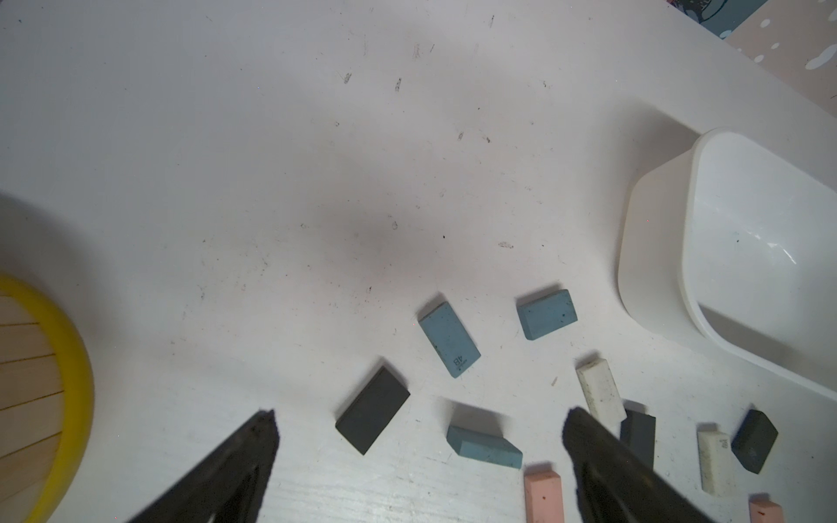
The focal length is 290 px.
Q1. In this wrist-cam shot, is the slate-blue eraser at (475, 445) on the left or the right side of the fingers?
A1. Right.

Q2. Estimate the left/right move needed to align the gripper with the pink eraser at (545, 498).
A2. 0.090 meters right.

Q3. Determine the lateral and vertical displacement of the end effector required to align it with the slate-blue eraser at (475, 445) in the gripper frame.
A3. 0.038 meters right / 0.099 meters down.

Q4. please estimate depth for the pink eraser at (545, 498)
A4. ~0.206 meters.

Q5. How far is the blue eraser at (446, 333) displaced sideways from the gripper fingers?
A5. 0.021 meters right.

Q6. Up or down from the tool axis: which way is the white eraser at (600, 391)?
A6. Down.

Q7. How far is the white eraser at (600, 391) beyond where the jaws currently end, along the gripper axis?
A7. ~0.096 meters.

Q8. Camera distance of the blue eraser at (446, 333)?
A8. ~0.207 meters.

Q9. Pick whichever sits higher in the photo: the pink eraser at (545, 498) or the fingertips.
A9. The fingertips.

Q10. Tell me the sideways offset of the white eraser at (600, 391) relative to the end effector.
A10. 0.142 meters right.

